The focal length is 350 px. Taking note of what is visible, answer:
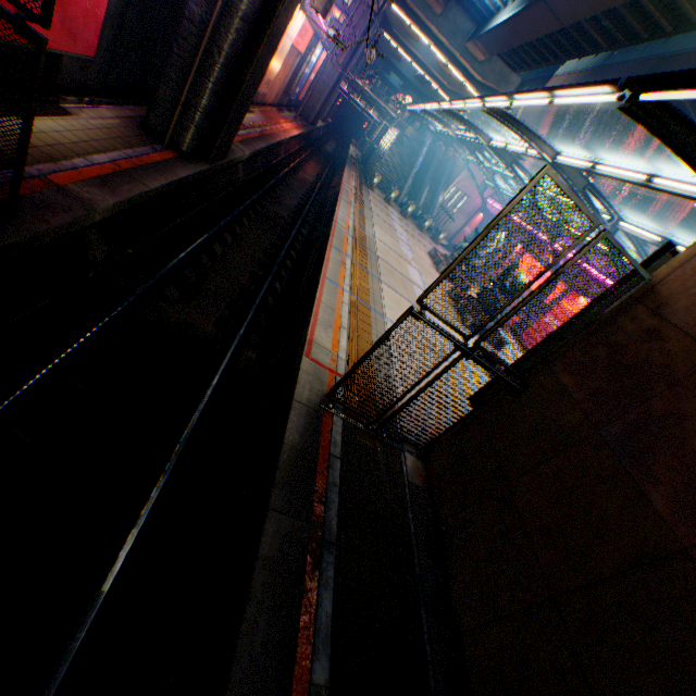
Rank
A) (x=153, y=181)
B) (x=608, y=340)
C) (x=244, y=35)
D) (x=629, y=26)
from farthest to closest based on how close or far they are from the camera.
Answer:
(x=629, y=26), (x=244, y=35), (x=153, y=181), (x=608, y=340)

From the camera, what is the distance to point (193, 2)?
8.41m

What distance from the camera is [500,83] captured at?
1335 inches

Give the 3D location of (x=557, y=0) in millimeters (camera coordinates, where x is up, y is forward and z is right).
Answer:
(18019, 18047, 10856)

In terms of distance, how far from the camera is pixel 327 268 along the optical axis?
37.4 feet

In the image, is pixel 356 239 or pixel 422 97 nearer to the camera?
pixel 356 239

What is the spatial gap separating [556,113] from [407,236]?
76.1ft

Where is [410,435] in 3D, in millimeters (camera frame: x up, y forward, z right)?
(-1777, 7062, 1269)

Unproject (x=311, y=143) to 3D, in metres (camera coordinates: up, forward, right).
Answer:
(22.83, 38.75, -4.06)

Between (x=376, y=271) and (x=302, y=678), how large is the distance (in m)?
13.1

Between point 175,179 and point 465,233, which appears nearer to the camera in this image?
point 175,179

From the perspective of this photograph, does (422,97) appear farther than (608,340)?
Yes

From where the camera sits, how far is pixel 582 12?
57.1 feet

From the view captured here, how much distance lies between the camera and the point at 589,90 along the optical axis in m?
5.91

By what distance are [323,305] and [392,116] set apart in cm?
3973

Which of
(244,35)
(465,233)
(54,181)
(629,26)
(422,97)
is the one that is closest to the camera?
(54,181)

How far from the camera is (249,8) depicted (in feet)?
27.9

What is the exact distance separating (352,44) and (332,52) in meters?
18.8

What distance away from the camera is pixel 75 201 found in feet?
19.8

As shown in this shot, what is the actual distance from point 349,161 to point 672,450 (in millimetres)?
38826

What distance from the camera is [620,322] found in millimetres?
5188

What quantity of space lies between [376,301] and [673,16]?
67.3 feet

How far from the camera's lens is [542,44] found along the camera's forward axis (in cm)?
2636
